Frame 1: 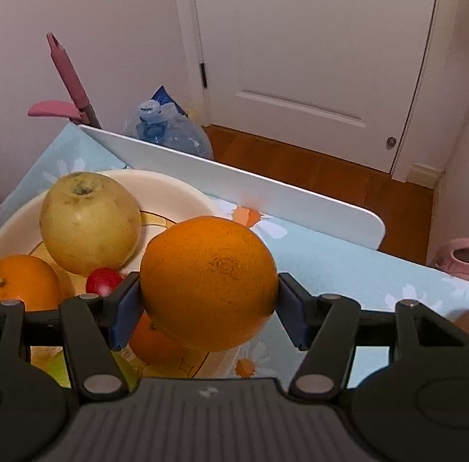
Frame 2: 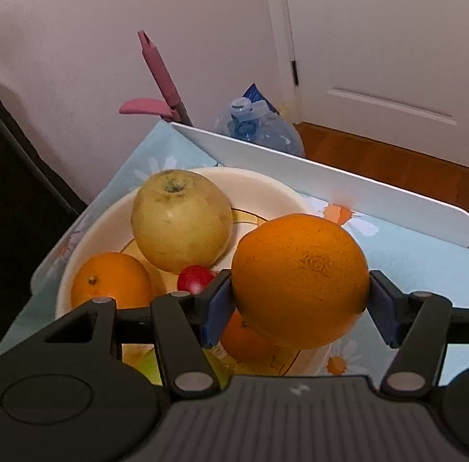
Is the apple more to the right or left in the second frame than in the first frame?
right

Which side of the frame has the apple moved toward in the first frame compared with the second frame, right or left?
left

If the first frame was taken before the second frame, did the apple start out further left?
yes

